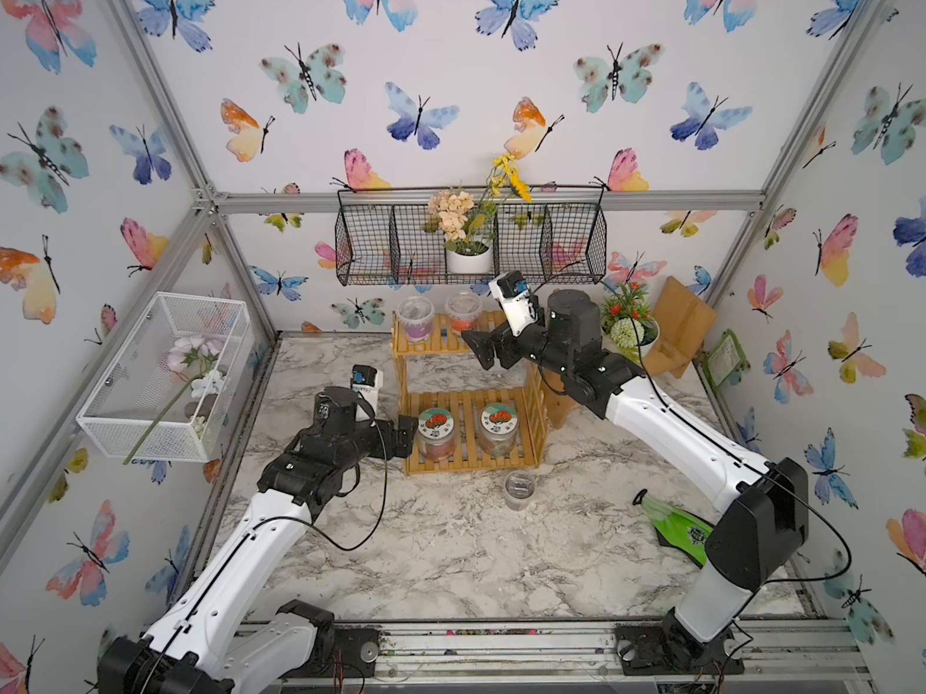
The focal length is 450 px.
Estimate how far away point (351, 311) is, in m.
1.220
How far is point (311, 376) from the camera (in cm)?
114.8
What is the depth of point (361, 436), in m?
0.662
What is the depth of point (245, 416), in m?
1.122
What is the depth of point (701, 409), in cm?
108.1
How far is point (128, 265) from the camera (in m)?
0.773
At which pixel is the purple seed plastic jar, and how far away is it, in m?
(416, 313), 0.799 m
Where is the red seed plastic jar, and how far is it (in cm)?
(462, 310), 80.2 cm
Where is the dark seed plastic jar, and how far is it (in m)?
(519, 486), 0.888 m
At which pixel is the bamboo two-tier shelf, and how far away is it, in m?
(496, 428), 0.919 m
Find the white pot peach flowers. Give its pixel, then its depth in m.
(467, 225), 0.878 m
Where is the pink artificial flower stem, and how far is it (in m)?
(194, 356), 0.758 m
